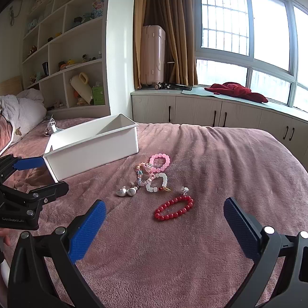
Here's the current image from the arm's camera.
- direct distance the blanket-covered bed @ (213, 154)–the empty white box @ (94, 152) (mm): 343
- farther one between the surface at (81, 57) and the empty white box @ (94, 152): surface at (81, 57)
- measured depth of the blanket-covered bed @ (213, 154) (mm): 405
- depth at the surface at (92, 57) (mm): 800
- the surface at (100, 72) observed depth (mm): 794
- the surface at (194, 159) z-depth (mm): 394
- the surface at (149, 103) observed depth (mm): 1112
